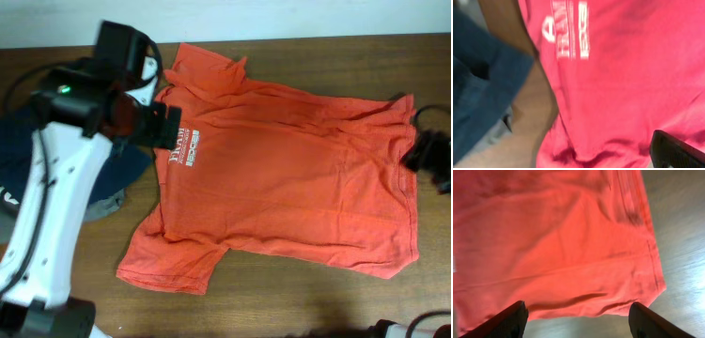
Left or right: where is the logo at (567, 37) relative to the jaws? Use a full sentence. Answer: From the hand's current position, the logo at (567, 37) is to the right.
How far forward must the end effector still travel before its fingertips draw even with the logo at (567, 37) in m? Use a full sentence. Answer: The axial distance from the jaws to the logo at (567, 37) is 0.285 meters.
